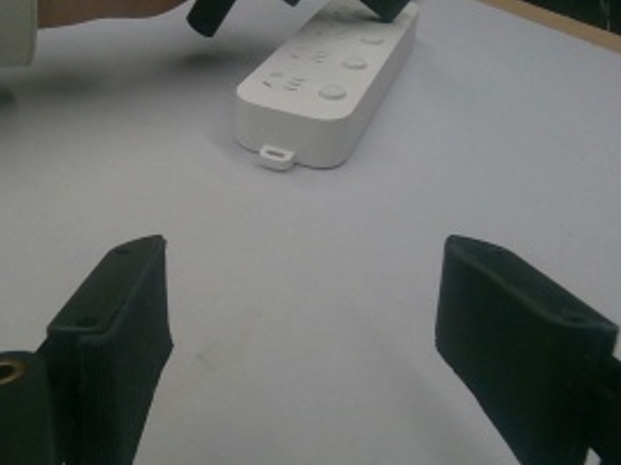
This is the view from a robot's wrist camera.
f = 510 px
<question>When you look at this photo, can you tell me which of the two, the spot at pixel 275,124 or the spot at pixel 89,426, is positioned farther away from the camera that took it?</question>
<answer>The spot at pixel 275,124</answer>
<question>What's nearer the camera in this picture, the spot at pixel 596,301 or the spot at pixel 331,440?</question>
<answer>The spot at pixel 331,440</answer>
<question>How far is the spot at pixel 250,219 from me, looking through this camera?</question>
<answer>0.247 meters</answer>
<question>How far is the spot at pixel 459,356 from me, looking through this camera?</question>
<answer>0.108 meters</answer>
<question>Estimate how far from the lens the spot at pixel 559,308 is.</question>
<answer>0.082 meters</answer>
